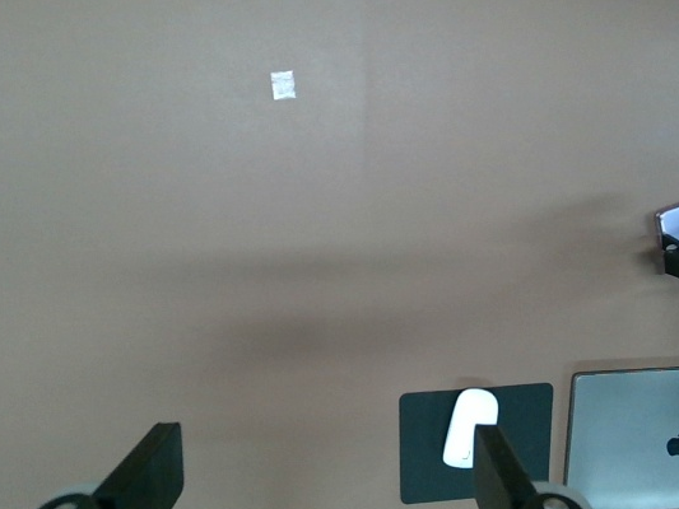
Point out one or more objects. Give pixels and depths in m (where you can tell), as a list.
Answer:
- laptop (668, 440): 0.662 m
- table (326, 479): 0.654 m
- mouse (468, 425)

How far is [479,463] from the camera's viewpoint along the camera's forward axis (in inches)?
5.49

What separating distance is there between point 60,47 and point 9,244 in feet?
0.744

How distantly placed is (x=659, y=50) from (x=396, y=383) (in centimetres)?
51.4

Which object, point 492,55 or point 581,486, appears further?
point 581,486

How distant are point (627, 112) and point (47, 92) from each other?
26.09 inches

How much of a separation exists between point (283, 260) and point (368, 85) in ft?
0.736

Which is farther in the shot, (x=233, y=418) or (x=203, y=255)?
(x=233, y=418)

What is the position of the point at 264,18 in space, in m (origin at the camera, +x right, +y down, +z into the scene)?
(-0.081, -0.257, 0.535)

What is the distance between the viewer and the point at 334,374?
0.624m

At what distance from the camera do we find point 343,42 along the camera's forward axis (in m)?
0.544

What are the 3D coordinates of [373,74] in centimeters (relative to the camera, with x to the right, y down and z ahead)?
(3.9, -20.4, 55.3)

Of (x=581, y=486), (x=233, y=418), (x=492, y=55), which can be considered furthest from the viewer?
(x=581, y=486)

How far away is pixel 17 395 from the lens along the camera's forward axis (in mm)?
607

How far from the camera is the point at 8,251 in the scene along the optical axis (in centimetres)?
57.1

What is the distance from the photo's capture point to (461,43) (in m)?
0.550

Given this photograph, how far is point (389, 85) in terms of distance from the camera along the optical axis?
1.824 feet

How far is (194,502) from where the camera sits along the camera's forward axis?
0.650 meters
